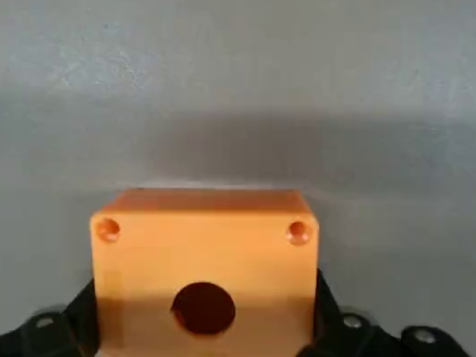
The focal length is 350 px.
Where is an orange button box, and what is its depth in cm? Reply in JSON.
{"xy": [246, 256], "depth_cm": 11.3}
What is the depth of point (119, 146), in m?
0.143
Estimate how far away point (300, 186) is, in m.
0.144
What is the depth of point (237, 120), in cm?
14.0
